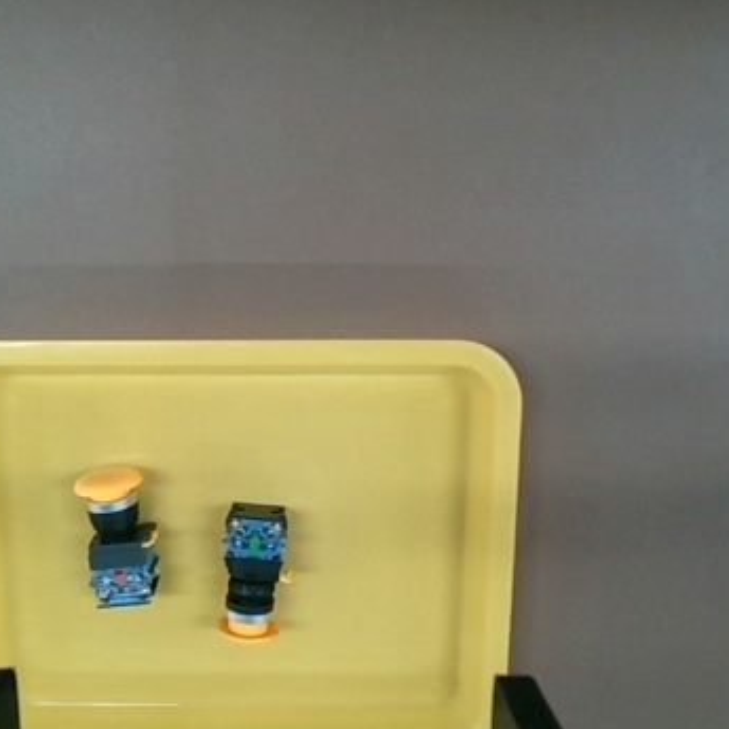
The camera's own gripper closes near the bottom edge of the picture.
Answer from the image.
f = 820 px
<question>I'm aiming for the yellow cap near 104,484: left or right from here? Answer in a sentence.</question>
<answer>With the gripper as reference, the yellow cap near 104,484 sits to the left.</answer>
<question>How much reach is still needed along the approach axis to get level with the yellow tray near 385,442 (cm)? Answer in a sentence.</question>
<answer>Depth-wise, along the approach, the yellow tray lies in front of the fingers by 32.7 cm.</answer>
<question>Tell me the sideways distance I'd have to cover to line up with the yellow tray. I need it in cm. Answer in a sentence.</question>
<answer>The off-center distance of the yellow tray from the gripper centerline is 5.4 cm to the right.</answer>
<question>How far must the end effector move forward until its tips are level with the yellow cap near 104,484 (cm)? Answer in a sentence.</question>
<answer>The approach-axis offset between the TCP and the yellow cap near 104,484 is 30.0 cm.</answer>
